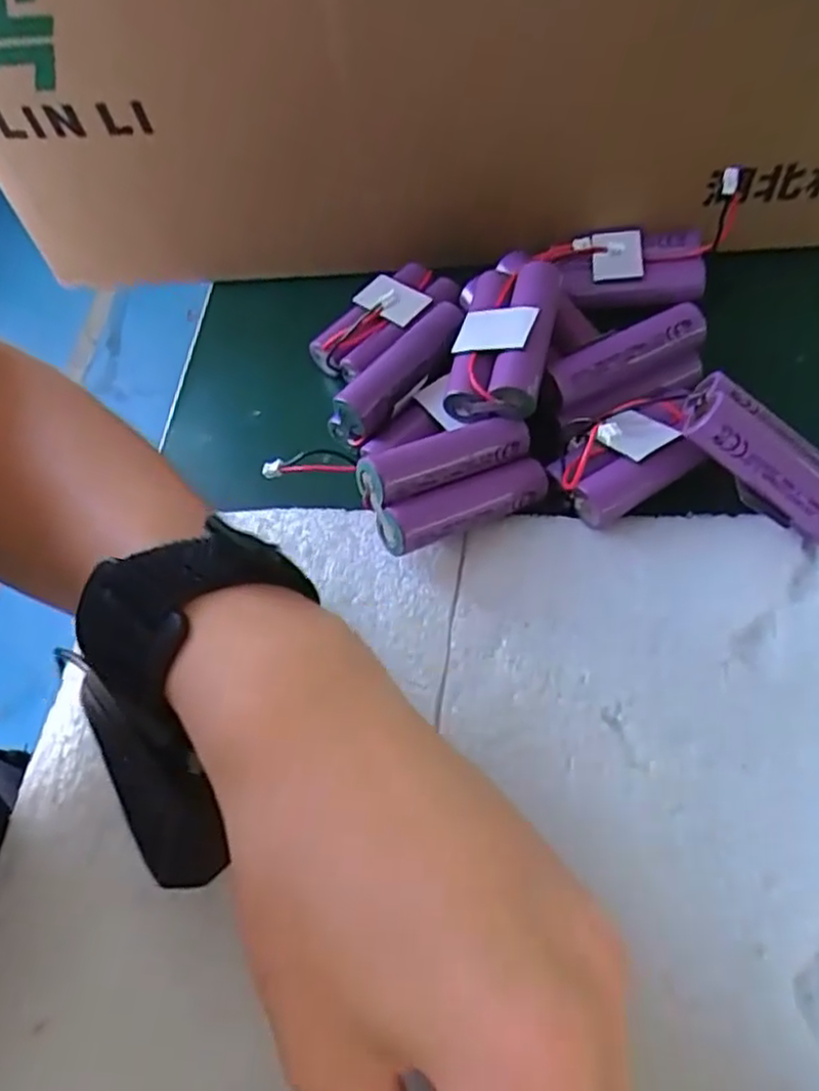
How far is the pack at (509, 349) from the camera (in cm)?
28.7
